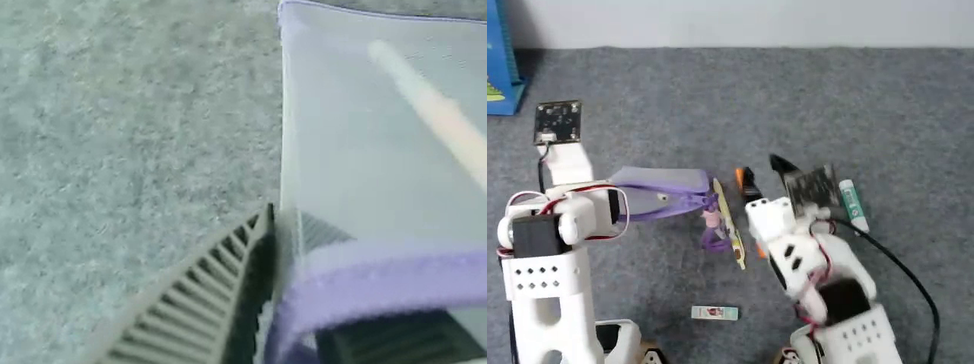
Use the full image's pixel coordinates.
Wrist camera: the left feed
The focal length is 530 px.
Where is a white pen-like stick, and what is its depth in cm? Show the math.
Position in the image: (454, 133)
Opposite edges: (440, 140), (466, 116)
Size in pixels = sqrt((466 - 440)**2 + (140 - 116)**2) = 35 px
Real size ~ 1.8 cm
Distance = focal length * real size / size in pixels = 530 * 1.8 / 35 = 27.3 cm
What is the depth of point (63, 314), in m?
0.255
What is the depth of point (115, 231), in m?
0.261
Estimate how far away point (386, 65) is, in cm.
26.4
